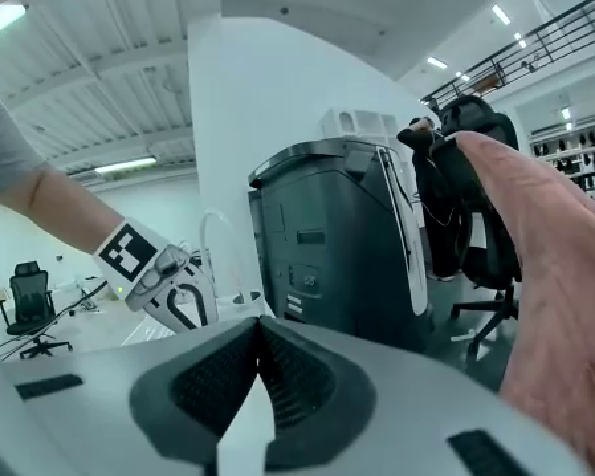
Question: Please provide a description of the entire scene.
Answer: The view shows a bright indoor workspace with white walls, a beamed ceiling and office chairs, with a large dark machine-like unit standing near the centre. A gripper with dark textured pads occupies the foreground, while an arm at the left leads to another gripper device bearing a black-and-white square marker. A hand is visible close to the camera on the right, and a person in dark clothing stands in the background.

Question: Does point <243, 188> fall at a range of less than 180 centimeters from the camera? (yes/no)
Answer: Yes.

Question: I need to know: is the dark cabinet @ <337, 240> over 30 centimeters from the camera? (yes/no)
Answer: Yes.

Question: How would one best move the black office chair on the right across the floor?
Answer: Roll it gently by its backrest.

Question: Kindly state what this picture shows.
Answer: The picture shows a wide-angle view from a gripper in a bright workspace, with a second marker-bearing gripper device on the left, a large dark unit in the middle and office chairs on both sides.

